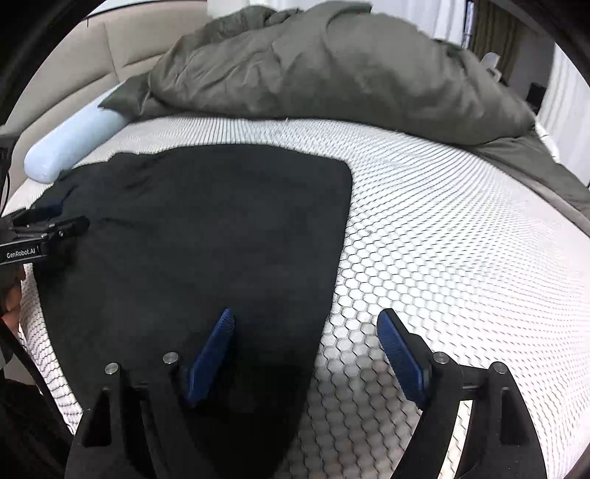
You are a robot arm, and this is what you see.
Point (307, 134) is at a depth of 361 mm.
Point (223, 336) and point (381, 403) sit about 101 mm from each other.
From the viewpoint of this photo, point (343, 259) is 176 mm away.
From where the picture was taken, point (223, 336) is about 104 mm away.
